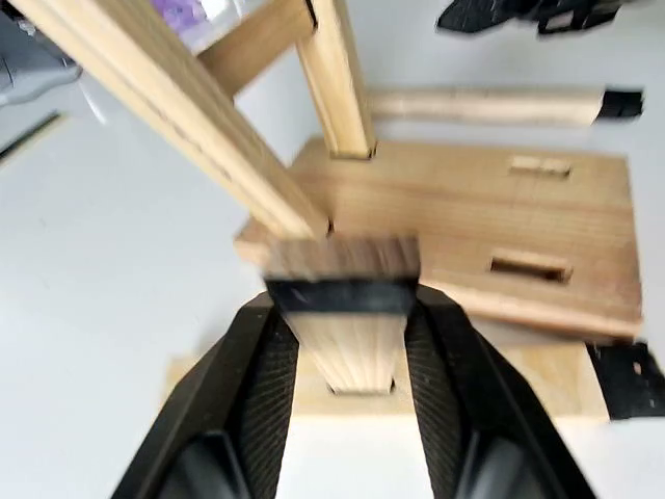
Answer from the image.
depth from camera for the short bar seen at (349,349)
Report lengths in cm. Around 9.0 cm
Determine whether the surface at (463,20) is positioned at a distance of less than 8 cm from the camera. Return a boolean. False
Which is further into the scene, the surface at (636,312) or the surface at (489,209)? The surface at (489,209)
